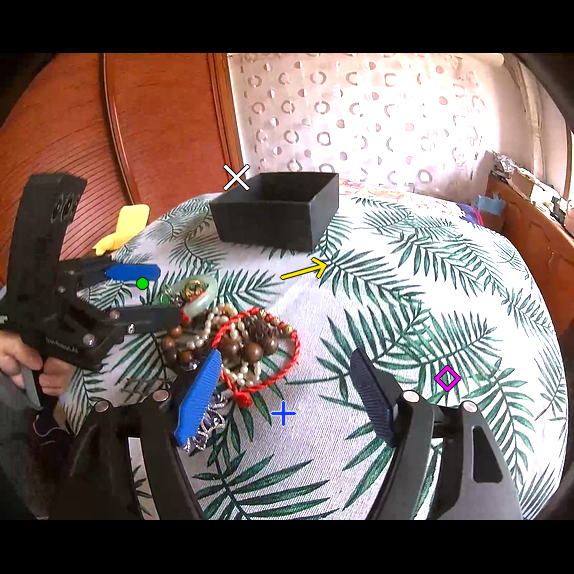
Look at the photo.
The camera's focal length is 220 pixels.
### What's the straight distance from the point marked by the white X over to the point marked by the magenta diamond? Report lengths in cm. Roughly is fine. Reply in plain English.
roughly 156 cm

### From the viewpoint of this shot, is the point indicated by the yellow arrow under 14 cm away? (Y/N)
N

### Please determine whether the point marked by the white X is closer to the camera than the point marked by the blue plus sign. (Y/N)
N

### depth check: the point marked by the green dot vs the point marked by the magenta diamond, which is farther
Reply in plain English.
I'd go with the point marked by the green dot.

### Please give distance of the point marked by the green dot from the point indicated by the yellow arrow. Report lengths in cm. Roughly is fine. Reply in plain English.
It comes to 22 cm.

